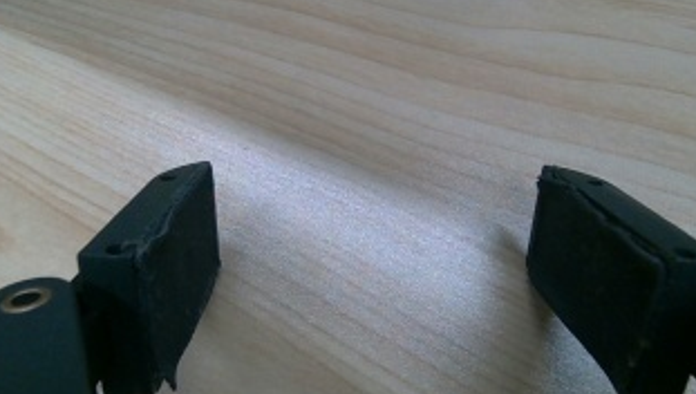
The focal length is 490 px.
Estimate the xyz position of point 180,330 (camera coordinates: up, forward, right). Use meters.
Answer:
(-0.020, 0.074, -0.026)

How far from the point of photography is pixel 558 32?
13.9cm

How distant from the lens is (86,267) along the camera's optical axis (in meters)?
0.063

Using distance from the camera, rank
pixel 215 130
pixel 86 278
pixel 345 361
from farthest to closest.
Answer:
pixel 215 130 > pixel 345 361 > pixel 86 278

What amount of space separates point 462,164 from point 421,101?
0.81 inches

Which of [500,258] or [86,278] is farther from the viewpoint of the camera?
[500,258]

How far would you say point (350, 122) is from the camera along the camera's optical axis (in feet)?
0.402

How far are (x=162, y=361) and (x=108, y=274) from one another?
0.015m

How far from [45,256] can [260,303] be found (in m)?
0.049

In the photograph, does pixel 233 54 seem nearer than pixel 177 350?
No

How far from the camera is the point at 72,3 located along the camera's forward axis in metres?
0.139

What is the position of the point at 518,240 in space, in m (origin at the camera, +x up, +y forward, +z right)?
(-0.010, 0.110, 0.038)

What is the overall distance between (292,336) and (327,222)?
2.6cm

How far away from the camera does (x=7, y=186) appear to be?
0.112 metres

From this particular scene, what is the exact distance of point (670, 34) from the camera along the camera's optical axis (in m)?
0.139

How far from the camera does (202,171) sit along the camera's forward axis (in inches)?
3.40

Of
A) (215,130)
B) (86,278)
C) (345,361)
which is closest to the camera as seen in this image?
(86,278)

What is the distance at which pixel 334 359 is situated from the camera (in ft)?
0.318

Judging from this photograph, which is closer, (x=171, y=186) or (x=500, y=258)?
(x=171, y=186)

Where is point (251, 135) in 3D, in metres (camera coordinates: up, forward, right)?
(0.015, 0.120, -0.024)

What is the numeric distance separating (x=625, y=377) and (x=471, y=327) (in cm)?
3.4

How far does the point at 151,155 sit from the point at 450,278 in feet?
0.249

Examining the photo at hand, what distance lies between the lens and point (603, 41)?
0.138m
